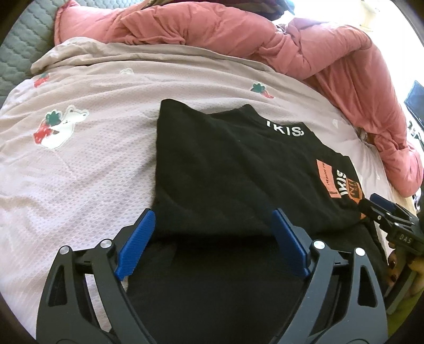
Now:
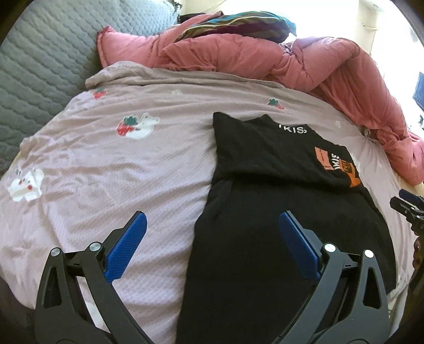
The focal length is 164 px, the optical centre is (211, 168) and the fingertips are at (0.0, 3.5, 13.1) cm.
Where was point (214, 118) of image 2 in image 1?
[162, 109]
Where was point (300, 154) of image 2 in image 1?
[299, 175]
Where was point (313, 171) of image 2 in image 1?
[319, 209]
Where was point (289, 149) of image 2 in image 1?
[283, 166]
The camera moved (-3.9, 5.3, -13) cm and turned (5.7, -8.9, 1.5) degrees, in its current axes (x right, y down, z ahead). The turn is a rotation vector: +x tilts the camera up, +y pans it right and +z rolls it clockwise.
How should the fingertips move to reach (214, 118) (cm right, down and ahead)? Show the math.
In image 1: (162, 109)
Lens distortion: too large to triangulate
Depth by eye: about 32.4 cm
Right of the camera: about 0.7 cm
Down from the camera: about -10.3 cm
From the fingertips = (right, down, depth) - fingertips = (0.7, -10.3, 32.4) - (0.0, 3.5, 13.1) = (0.7, -13.8, 19.3) cm
Is that point where the fingertips would close? no
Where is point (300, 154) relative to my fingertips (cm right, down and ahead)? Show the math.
In image 1: (299, 175)
Lens distortion: too large to triangulate
Depth by eye: about 30.2 cm
Right of the camera: about 18.5 cm
Down from the camera: about -3.0 cm
From the fingertips = (right, down, depth) - fingertips = (18.5, -3.0, 30.2) - (0.0, 3.5, 13.1) = (18.5, -6.5, 17.1) cm
Is that point where the fingertips would close? no
